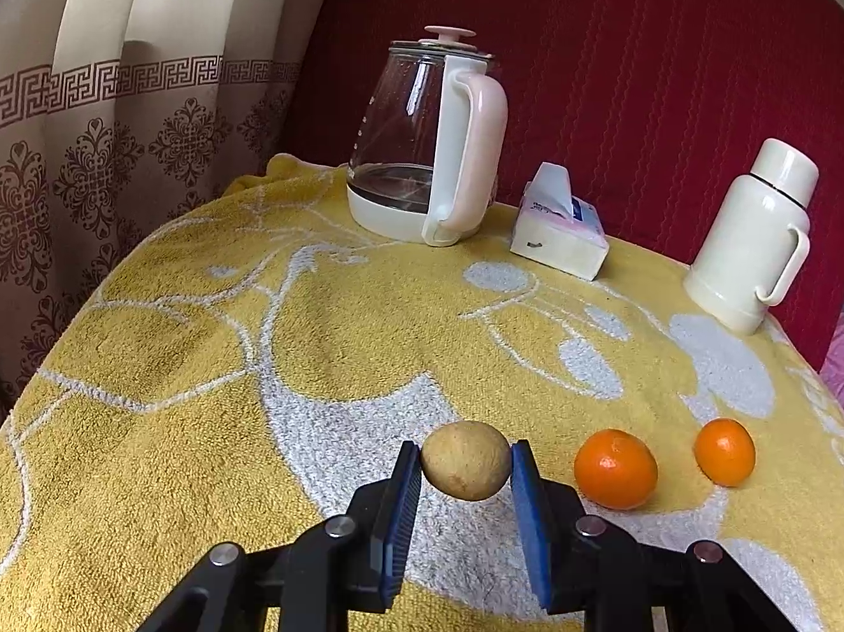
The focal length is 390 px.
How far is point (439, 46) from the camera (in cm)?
25.5
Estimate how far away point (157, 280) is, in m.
0.20
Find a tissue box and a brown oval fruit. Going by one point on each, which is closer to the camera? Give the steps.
Tissue box: at (558, 228), depth ≈ 35.4 cm
Brown oval fruit: at (464, 459), depth ≈ 11.2 cm
Comparison: 11.2 < 35.4
Closer: brown oval fruit
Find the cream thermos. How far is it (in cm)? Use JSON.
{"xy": [753, 238], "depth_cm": 35.1}
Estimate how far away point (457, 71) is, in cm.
25.4
